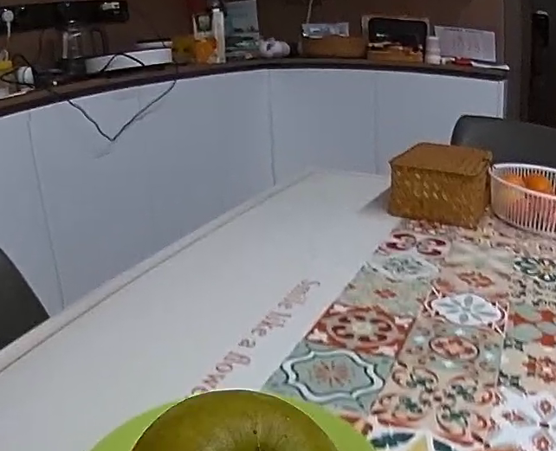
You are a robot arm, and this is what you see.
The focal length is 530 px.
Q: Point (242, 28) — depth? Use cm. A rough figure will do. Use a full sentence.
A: The camera sees point (242, 28) at a depth of 238 centimeters.
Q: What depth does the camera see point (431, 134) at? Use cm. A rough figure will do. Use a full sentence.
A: In this image, the depth of point (431, 134) is roughly 189 centimeters.
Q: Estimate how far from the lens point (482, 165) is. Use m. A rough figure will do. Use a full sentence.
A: In this image, the depth of point (482, 165) is roughly 0.91 meters.
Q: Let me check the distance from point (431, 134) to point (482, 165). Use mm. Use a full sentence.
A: The real-world distance between point (431, 134) and point (482, 165) is approximately 1029 millimeters.
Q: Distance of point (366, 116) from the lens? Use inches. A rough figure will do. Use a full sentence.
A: The distance between the lens and point (366, 116) is 78 inches.
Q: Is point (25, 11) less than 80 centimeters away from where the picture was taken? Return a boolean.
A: False
